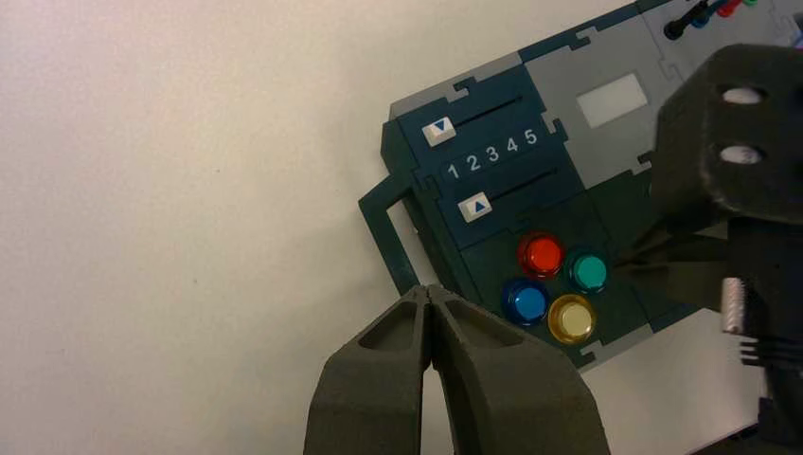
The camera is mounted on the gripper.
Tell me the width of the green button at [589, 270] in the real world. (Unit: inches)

0.9 in

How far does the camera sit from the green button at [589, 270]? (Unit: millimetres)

270 mm

